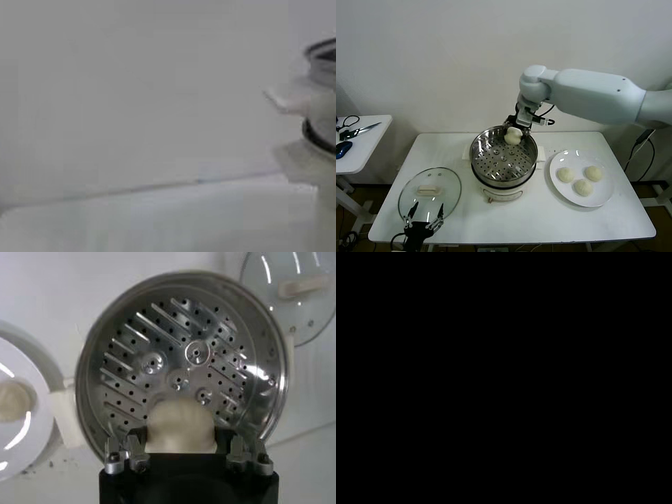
Does the spot at pixel (4, 211) sit beyond the 30 cm mark from the camera?
a) Yes
b) No
Answer: a
Which one's further back, the spot at pixel (270, 71) or the spot at pixel (298, 243)?
a) the spot at pixel (298, 243)
b) the spot at pixel (270, 71)
Answer: b
Could you estimate how far the spot at pixel (34, 135) is from the camera?
a) 38.2 cm
b) 71.5 cm
Answer: b
